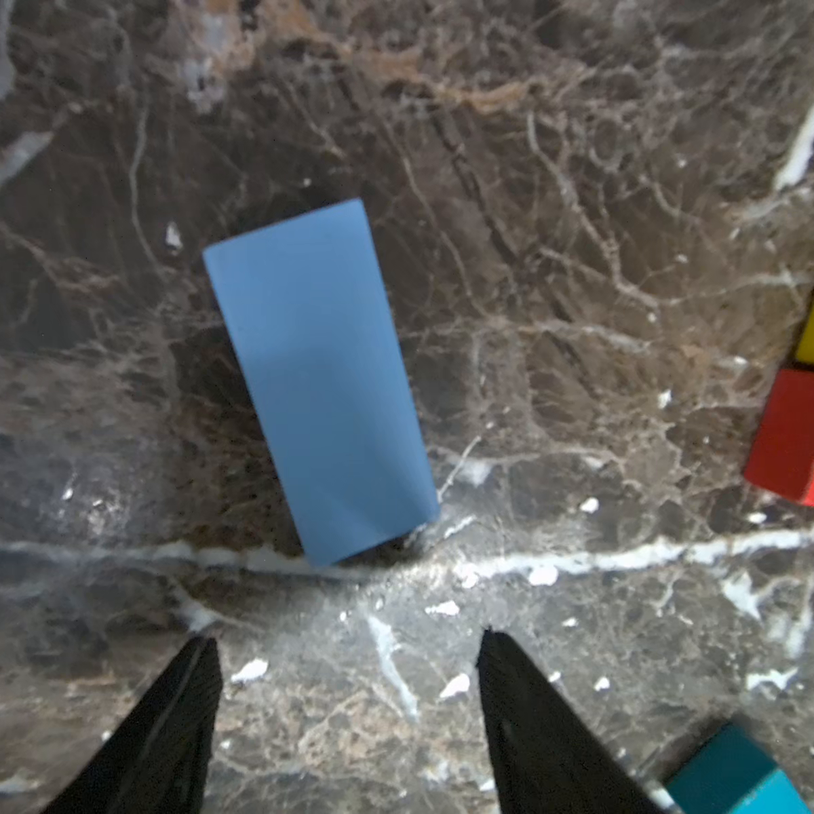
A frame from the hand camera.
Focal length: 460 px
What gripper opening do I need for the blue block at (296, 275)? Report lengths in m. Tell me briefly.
The width of the blue block at (296, 275) is 0.028 meters.

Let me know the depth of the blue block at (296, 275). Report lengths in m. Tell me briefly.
The distance between the lens and the blue block at (296, 275) is 0.080 meters.

